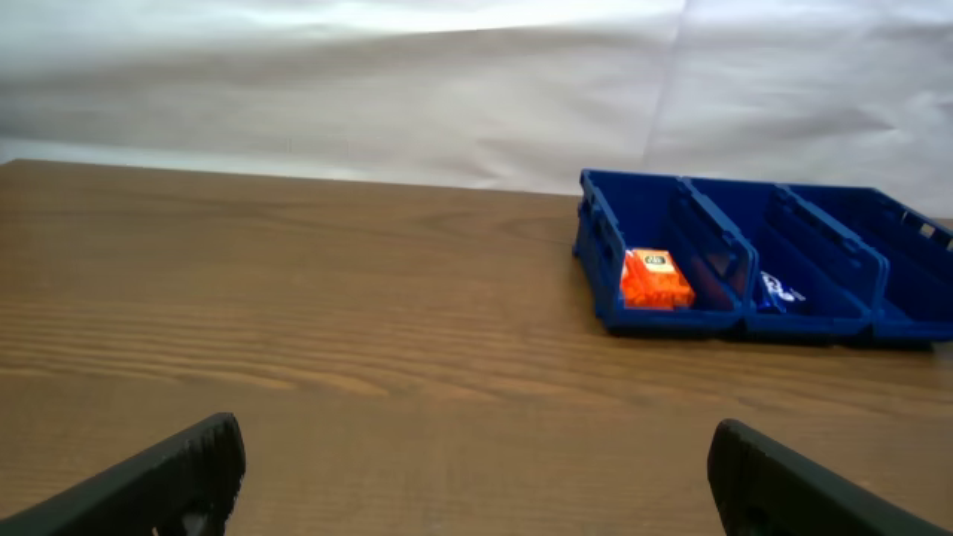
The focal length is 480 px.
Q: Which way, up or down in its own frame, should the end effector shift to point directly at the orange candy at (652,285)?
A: down
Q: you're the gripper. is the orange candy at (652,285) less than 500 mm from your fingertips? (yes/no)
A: Yes
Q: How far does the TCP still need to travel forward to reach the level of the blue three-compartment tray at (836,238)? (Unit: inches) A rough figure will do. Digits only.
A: 12
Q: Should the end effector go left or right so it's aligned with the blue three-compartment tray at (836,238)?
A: right
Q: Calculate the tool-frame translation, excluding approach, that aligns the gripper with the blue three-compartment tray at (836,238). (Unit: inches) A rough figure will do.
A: right 11, down 3
